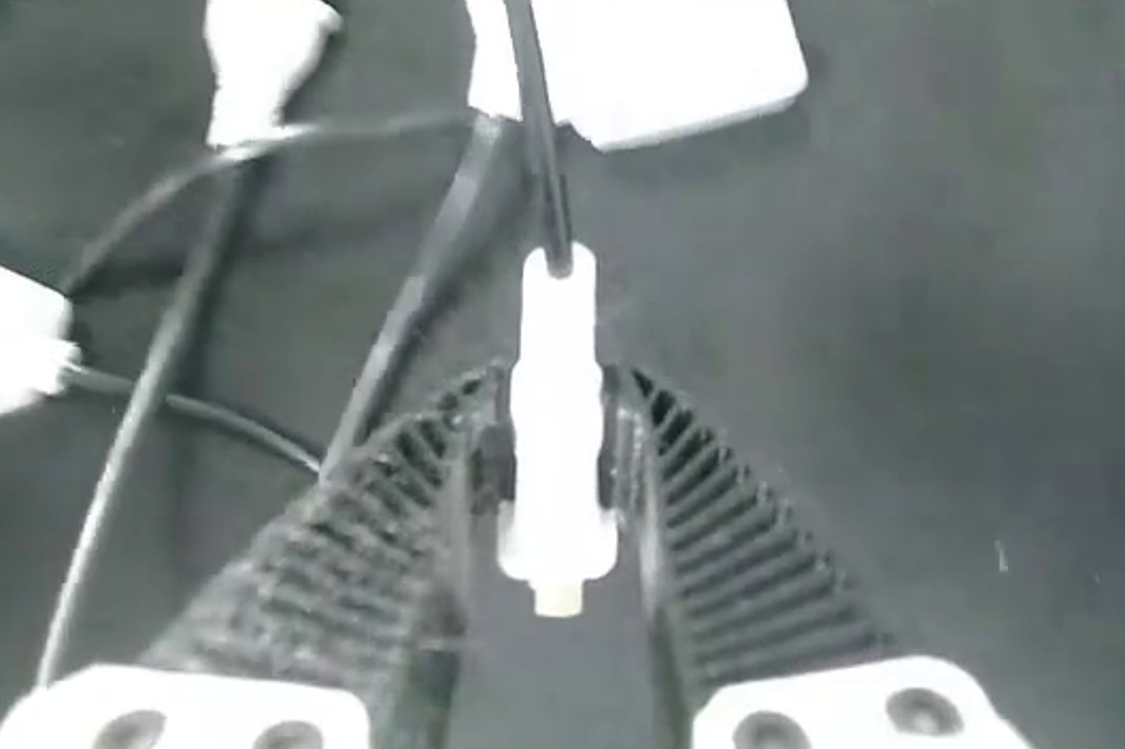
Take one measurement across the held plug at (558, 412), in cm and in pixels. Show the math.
Physical size ≈ 4.4 cm
Edges: (558, 277), (558, 616)
Apparent size = 616 − 277 = 339 px
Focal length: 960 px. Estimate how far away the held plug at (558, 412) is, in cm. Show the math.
Distance from the camera = focal length × physical size ÷ apparent size = 960 × 4.4 ÷ 339 = 12.5 cm
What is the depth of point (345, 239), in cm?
22.3
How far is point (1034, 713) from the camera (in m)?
0.22
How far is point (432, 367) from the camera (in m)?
0.22
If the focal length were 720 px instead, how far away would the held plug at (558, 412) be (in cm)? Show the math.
Distance from the camera = focal length × physical size ÷ apparent size = 720 × 4.4 ÷ 339 = 9.3 cm
